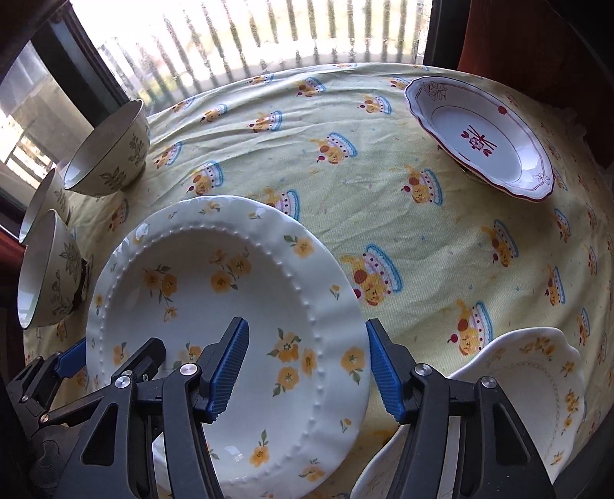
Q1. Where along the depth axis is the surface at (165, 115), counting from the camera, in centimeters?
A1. Approx. 24.2cm.

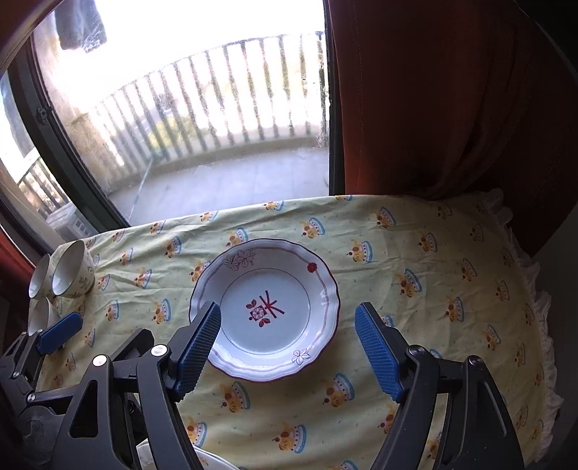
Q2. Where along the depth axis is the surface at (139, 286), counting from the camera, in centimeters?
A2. Approx. 30.6cm.

